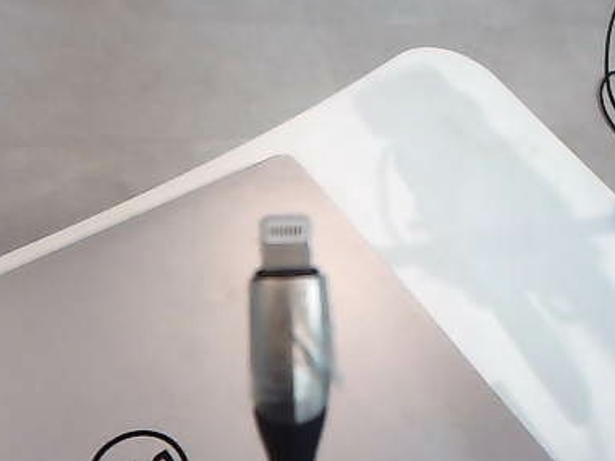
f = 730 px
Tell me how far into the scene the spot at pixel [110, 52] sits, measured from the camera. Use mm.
It's 1411 millimetres away.

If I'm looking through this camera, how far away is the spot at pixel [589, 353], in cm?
Close to 41.0 centimetres.

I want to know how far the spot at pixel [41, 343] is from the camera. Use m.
Close to 0.328 metres.

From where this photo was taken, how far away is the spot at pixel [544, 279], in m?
I'd estimate 0.435 metres.

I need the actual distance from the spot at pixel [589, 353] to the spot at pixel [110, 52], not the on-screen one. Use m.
My estimate is 1.199 metres.

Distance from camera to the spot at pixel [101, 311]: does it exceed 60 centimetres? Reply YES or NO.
NO.

